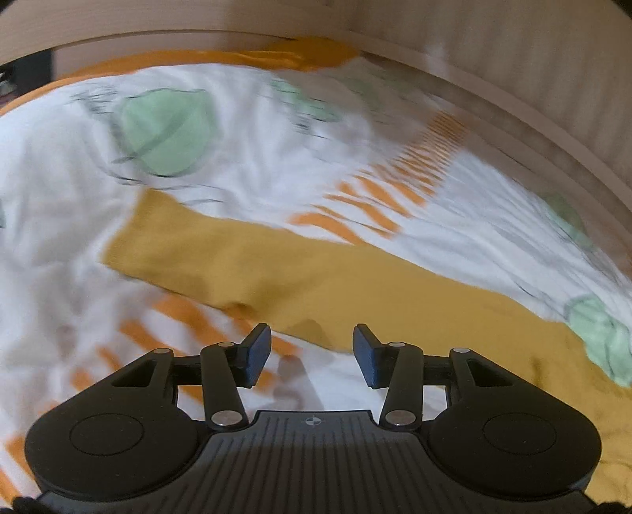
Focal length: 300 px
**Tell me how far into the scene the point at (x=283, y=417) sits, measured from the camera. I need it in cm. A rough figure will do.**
6cm.

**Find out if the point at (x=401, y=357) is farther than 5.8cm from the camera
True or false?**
True.

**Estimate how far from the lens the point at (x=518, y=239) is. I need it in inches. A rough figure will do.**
15in.

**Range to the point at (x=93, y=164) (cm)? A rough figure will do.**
18cm.

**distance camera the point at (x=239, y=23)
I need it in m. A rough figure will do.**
0.51m.

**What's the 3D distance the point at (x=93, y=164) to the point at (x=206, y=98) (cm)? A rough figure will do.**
17cm.

